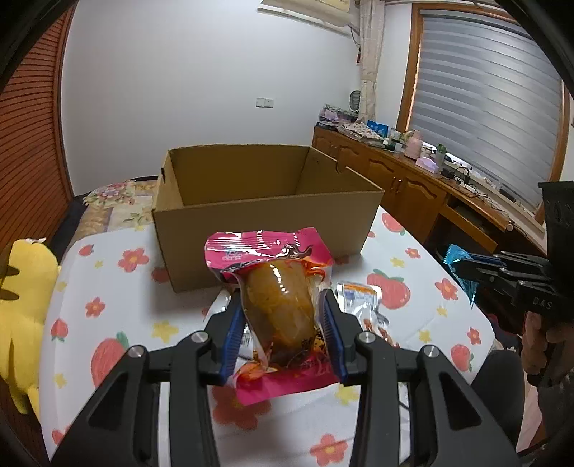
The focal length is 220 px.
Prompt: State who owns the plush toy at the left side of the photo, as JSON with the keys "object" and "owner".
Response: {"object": "plush toy", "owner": "cannot tell from the photo"}

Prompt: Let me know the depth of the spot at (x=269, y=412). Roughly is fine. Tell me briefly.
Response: Maybe 16cm.

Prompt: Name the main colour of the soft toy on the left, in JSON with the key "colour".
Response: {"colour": "yellow"}

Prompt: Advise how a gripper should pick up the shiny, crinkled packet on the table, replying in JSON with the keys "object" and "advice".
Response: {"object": "shiny crinkled packet", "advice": "Pinch it gently by an edge and lift slowly, as it looks thin and could tear or spill anything inside."}

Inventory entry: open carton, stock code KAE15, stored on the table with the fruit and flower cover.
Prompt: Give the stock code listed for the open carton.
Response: KAE15

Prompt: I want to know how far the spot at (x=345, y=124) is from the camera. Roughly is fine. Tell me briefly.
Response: Roughly 176cm from the viewpoint.

